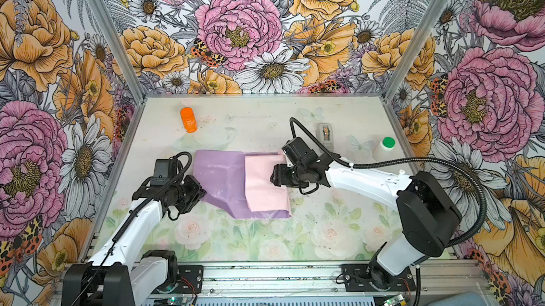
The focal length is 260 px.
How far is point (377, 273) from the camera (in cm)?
65.7
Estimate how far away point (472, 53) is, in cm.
80.3
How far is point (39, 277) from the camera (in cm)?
68.3
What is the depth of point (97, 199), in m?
0.939
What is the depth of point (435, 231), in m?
0.454
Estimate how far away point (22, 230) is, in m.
0.636
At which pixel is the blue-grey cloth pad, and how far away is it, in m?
(467, 304), 0.686 m
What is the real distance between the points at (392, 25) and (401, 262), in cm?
84.4
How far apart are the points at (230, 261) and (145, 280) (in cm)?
30.2
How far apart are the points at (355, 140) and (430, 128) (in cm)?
27.3
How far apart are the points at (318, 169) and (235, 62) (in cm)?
67.7
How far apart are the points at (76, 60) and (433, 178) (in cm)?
101.9
